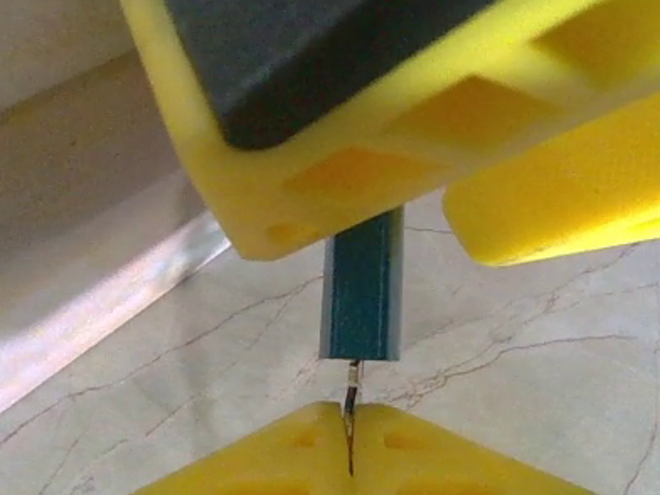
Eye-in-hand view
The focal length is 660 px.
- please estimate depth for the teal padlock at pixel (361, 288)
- 4 inches or so.
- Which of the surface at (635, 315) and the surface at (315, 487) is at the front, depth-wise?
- The surface at (315, 487), it seems.
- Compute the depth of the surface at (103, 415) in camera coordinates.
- Maybe 5 inches.
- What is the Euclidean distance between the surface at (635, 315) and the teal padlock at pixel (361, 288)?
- My estimate is 3 inches.
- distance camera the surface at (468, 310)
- Roughly 6 inches from the viewpoint.
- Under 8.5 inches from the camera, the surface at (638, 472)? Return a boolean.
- True
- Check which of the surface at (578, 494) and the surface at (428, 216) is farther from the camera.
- The more distant is the surface at (428, 216).
